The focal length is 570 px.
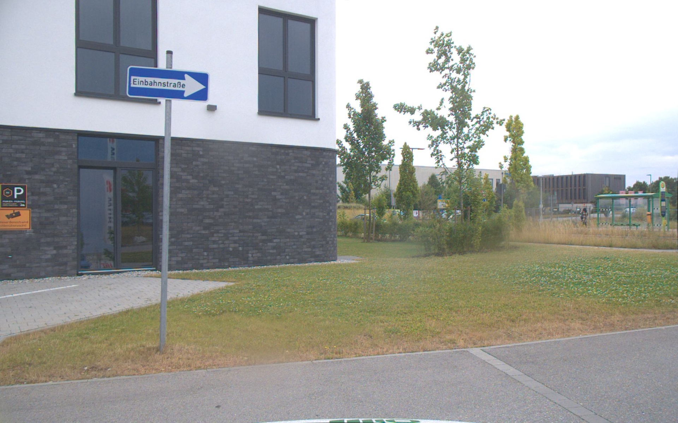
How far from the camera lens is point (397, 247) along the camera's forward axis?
2043cm

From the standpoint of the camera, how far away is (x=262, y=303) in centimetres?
861

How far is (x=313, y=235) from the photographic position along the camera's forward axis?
1485 cm

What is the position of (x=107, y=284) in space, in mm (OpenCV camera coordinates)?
(-4467, 1388, 10757)

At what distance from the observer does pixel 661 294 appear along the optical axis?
8.77 meters

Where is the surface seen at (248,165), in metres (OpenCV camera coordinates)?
(-2.34, -1.00, 13.86)

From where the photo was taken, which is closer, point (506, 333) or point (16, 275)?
point (506, 333)

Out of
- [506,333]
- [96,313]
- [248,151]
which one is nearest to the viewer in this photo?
[506,333]

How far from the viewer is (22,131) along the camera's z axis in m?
11.2

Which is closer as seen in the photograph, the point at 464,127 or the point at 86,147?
the point at 86,147

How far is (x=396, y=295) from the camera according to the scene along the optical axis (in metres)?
9.06

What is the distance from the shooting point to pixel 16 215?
1113 cm

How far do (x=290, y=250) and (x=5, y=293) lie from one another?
6472 mm

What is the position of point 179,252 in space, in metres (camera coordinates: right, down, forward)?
(-3.75, 0.96, 12.96)

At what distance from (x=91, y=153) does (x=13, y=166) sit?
4.91 feet

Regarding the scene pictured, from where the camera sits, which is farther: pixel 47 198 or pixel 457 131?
pixel 457 131

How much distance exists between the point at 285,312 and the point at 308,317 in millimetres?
465

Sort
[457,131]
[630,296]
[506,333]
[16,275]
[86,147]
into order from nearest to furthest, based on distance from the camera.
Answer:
[506,333], [630,296], [16,275], [86,147], [457,131]

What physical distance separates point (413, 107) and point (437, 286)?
32.7 feet

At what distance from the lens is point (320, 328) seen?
23.0ft

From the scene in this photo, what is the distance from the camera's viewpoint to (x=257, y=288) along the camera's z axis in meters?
10.1

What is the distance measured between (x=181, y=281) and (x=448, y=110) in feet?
35.5

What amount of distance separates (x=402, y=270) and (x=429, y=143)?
6.84 m
